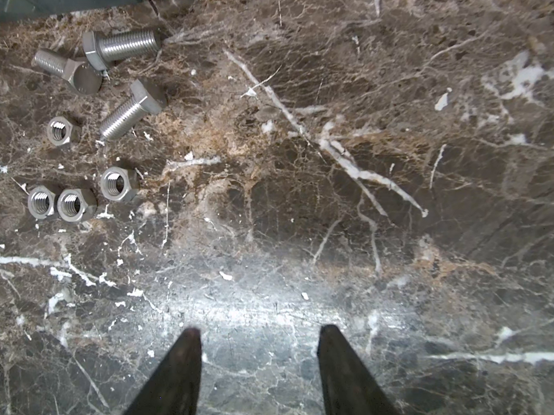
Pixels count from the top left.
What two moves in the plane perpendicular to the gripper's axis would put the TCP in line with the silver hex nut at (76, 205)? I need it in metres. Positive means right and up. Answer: [-0.148, -0.025]
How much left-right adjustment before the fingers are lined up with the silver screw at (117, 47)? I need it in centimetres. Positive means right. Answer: -10.4
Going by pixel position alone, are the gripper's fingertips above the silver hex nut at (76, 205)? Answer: no
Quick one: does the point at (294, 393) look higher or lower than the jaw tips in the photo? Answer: lower
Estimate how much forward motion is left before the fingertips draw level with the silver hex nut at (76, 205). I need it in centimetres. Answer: 12.7
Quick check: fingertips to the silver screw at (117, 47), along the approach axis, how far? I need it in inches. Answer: 6.1
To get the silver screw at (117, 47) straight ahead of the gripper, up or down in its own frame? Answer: up
